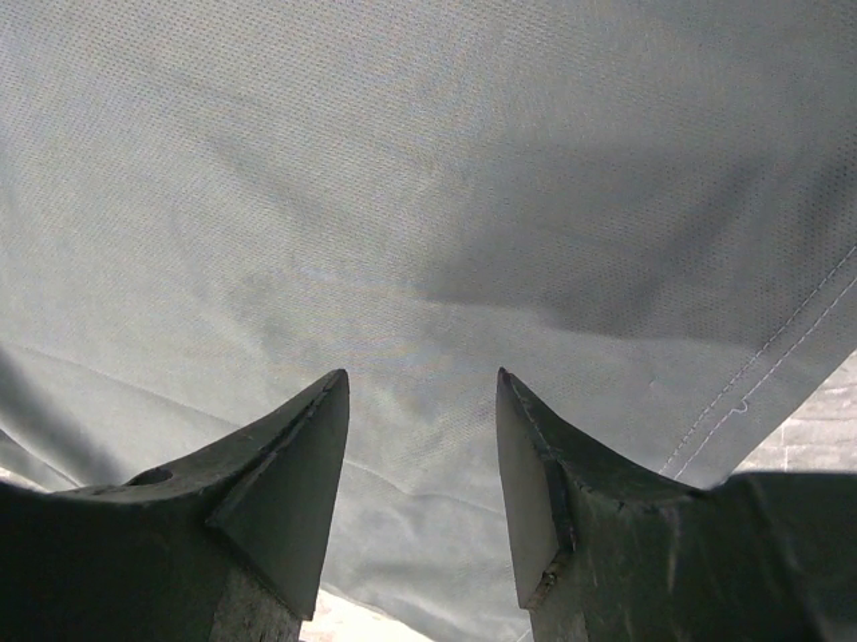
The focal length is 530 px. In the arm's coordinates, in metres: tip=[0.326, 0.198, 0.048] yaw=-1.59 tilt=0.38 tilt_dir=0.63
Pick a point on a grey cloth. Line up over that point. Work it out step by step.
Grey cloth: at (587, 197)
Where the gripper would land: (448, 321)
Error right in the picture ≈ 0.039 m
Error up in the picture ≈ 0.046 m
Picture right, in the arm's axes = (cos(yaw), sin(yaw)) = (cos(-1.59), sin(-1.59)) = (-0.019, -1.000)
Picture up, in the arm's axes = (-sin(yaw), cos(yaw)) = (1.000, -0.019)
Move = error right × picture right + error up × picture up = 0.039 × (-0.019, -1.000) + 0.046 × (1.000, -0.019) = (0.045, -0.040) m
Target = tip + move = (0.326, 0.198) + (0.045, -0.040) = (0.371, 0.158) m
Distance to move = √(0.045² + (-0.040)²) = 0.060 m
Lined up already (within 0.02 m)? 0.060 ≥ 0.02, so no
